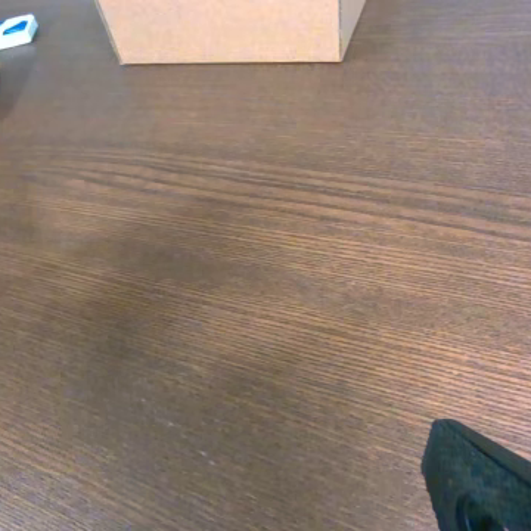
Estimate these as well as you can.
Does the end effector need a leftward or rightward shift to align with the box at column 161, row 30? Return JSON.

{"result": "left"}

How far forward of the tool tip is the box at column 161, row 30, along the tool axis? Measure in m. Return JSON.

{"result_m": 0.350}

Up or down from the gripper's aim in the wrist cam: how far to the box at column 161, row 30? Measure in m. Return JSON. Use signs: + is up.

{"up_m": 0.083}

